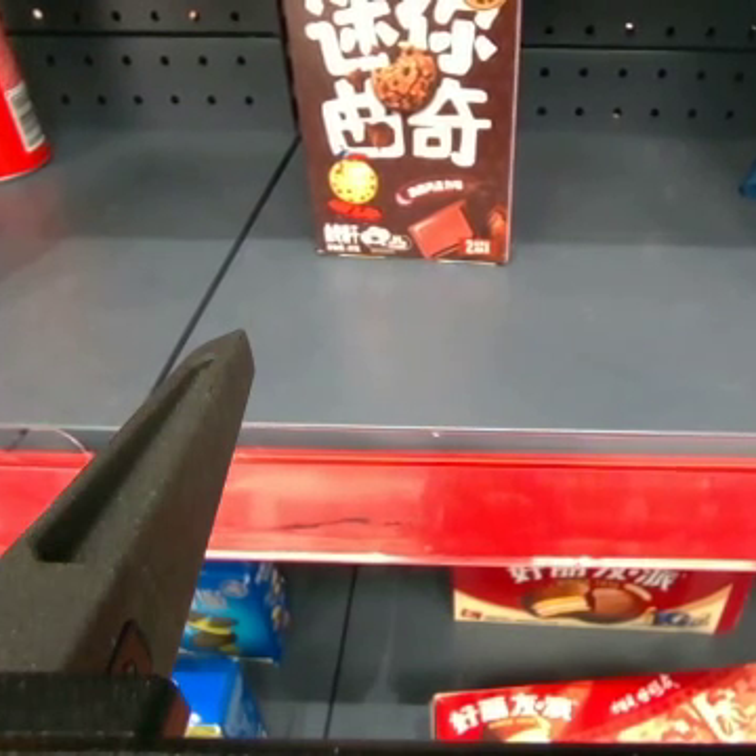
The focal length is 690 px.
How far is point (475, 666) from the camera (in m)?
0.602
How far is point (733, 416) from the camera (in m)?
0.244
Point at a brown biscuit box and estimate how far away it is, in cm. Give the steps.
Pixel: (402, 61)
Edges: (301, 131), (513, 131)
Apparent size = 513 - 301 = 212 px
True size ≈ 9.2 cm
Distance = focal length × true size / apparent size = 690 × 9.2 / 212 = 29.9 cm
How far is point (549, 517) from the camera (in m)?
0.234
